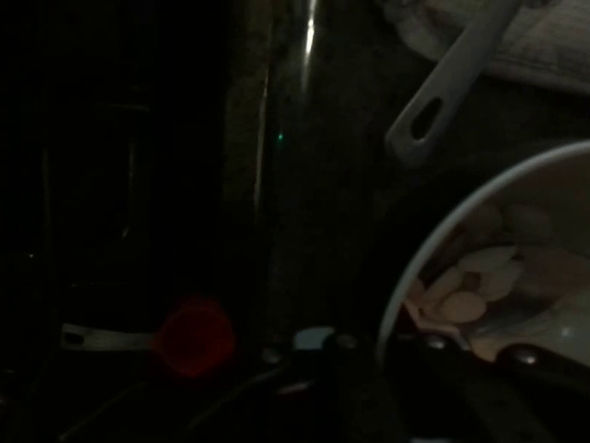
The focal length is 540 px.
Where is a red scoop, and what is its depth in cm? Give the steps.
Position in the image: (196, 340)
Opposite edges: (163, 364), (225, 313)
Size in pixels = √((225 − 163)² + (364 − 313)²) = 80 px
Physical size ≈ 5.6 cm
Depth = focal length × physical size / size in pixels = 540 × 5.6 / 80 = 37.8 cm
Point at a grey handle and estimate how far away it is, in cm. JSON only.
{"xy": [450, 89], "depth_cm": 22.7}
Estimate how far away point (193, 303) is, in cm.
38.0
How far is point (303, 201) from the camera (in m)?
0.234
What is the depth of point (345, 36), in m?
0.217
